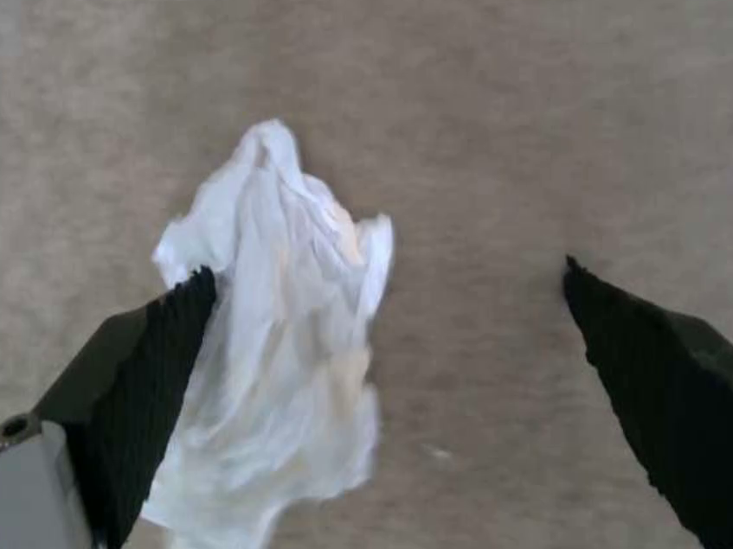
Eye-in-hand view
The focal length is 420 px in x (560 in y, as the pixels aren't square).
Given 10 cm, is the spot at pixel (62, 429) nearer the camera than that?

Yes

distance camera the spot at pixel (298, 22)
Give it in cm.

~12.1 cm

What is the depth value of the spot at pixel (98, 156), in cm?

~13.6 cm

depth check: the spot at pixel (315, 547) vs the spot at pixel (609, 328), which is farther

The spot at pixel (315, 547)

